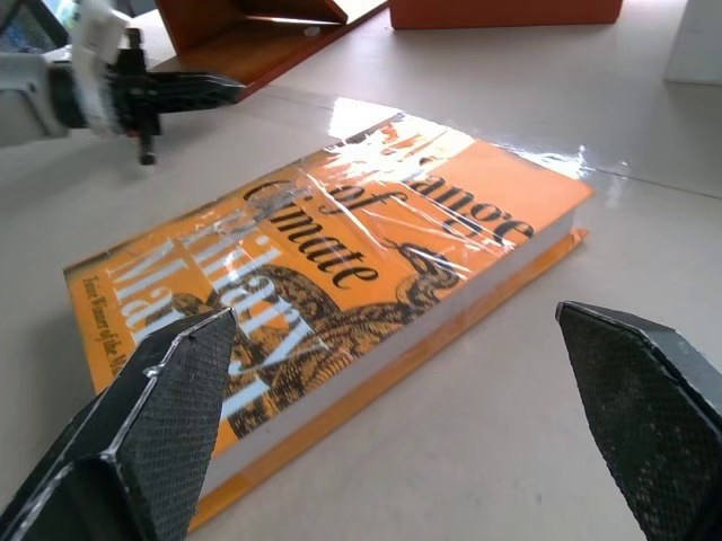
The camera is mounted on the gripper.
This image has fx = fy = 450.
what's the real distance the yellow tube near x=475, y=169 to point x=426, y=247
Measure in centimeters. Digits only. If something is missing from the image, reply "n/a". n/a
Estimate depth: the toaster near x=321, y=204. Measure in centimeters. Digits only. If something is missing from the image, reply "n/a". n/a
Give me the range from the camera to point x=413, y=302. Measure in centimeters. Digits only. 17.7
Looking at this photo, is point x=357, y=519 farther from the camera than point x=95, y=345? Reply YES or NO. NO.
Estimate the distance between the camera and the yellow-orange book near x=340, y=283. Measure in centimeters. Digits only. If something is missing from the image, reply "n/a". 19.0
